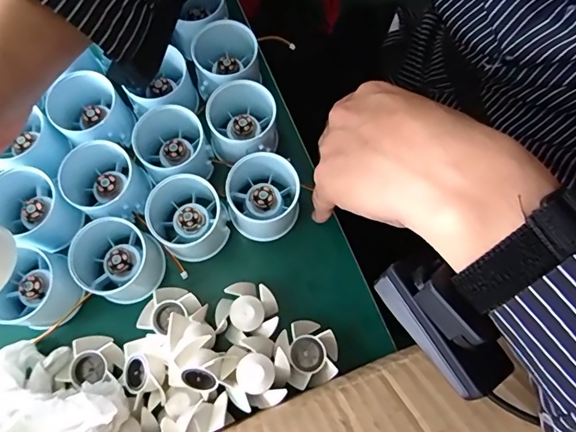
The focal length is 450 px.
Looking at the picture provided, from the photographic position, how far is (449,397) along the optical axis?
0.243 m

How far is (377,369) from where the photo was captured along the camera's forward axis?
0.903 feet

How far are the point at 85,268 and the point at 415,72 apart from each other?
0.422m

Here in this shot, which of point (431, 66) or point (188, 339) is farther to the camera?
point (431, 66)

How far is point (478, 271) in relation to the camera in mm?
199

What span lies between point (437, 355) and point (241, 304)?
0.468ft

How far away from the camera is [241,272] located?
344 millimetres

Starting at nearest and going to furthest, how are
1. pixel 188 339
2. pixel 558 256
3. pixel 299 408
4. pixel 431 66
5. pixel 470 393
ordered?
1. pixel 558 256
2. pixel 470 393
3. pixel 299 408
4. pixel 188 339
5. pixel 431 66

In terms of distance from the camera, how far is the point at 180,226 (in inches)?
12.75

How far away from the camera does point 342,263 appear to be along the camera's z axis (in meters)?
0.342

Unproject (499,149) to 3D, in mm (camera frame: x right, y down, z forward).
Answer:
(96, -31, 208)

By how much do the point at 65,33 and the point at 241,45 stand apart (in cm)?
15.5

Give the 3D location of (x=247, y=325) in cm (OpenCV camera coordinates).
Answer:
(-2.8, 7.6, 31.6)

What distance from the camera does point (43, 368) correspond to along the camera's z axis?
29.7cm

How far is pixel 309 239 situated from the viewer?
1.144 feet

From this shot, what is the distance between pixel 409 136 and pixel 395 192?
3.0 centimetres

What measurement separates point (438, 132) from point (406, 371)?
0.138m

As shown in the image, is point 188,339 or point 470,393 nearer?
point 470,393

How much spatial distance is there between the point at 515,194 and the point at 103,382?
0.882 ft

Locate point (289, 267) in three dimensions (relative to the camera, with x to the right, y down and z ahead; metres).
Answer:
(0.001, 0.039, 0.345)

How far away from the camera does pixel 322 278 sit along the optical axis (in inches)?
13.43

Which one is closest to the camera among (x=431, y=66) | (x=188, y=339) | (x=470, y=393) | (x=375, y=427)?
(x=470, y=393)

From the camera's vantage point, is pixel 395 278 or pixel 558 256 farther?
pixel 395 278
